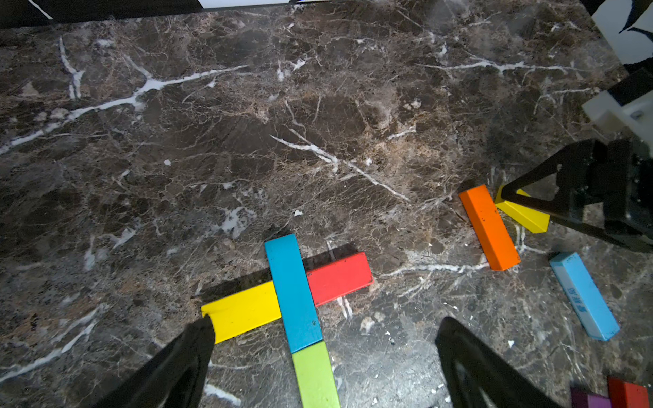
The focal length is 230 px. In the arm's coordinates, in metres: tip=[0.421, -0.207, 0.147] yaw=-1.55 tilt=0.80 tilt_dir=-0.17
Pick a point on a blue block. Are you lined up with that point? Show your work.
Blue block: pixel (293, 295)
Going straight down, the gripper lands at: (296, 301)
Error right in the image ≈ -0.003 m
Error up in the image ≈ 0.004 m
Image right, in the arm's axes = (cos(yaw), sin(yaw)) = (cos(-1.55), sin(-1.55)) = (0.021, -1.000)
Image up, in the arm's axes = (-sin(yaw), cos(yaw)) = (1.000, 0.021)
Move = error right × image right + error up × image up = -0.003 × (0.021, -1.000) + 0.004 × (1.000, 0.021) = (0.004, 0.003) m
New position = tip + move = (0.421, -0.207) + (0.004, 0.003) = (0.425, -0.204) m
Distance to move = √(0.004² + 0.003²) = 0.005 m
Lined up (within 0.02 m)? 0.005 < 0.02, so yes
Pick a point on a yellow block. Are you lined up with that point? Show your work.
Yellow block: pixel (241, 312)
Going straight down, the gripper lands at: (296, 301)
Error right in the image ≈ -0.045 m
Error up in the image ≈ -0.007 m
Image right, in the arm's axes = (cos(yaw), sin(yaw)) = (cos(-1.55), sin(-1.55)) = (0.021, -1.000)
Image up, in the arm's axes = (-sin(yaw), cos(yaw)) = (1.000, 0.021)
Move = error right × image right + error up × image up = -0.045 × (0.021, -1.000) + (-0.007) × (1.000, 0.021) = (-0.008, 0.045) m
New position = tip + move = (0.421, -0.207) + (-0.008, 0.045) = (0.413, -0.162) m
Distance to move = √((-0.008)² + 0.045²) = 0.046 m
Lined up (within 0.02 m)? 0.046 ≥ 0.02, so no
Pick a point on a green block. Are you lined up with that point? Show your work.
Green block: pixel (318, 391)
Going straight down, the gripper lands at: (296, 301)
Error right in the image ≈ 0.020 m
Error up in the image ≈ -0.065 m
Image right, in the arm's axes = (cos(yaw), sin(yaw)) = (cos(-1.55), sin(-1.55)) = (0.021, -1.000)
Image up, in the arm's axes = (-sin(yaw), cos(yaw)) = (1.000, 0.021)
Move = error right × image right + error up × image up = 0.020 × (0.021, -1.000) + (-0.065) × (1.000, 0.021) = (-0.065, -0.021) m
New position = tip + move = (0.421, -0.207) + (-0.065, -0.021) = (0.356, -0.228) m
Distance to move = √((-0.065)² + (-0.021)²) = 0.068 m
Lined up (within 0.02 m)? 0.068 ≥ 0.02, so no
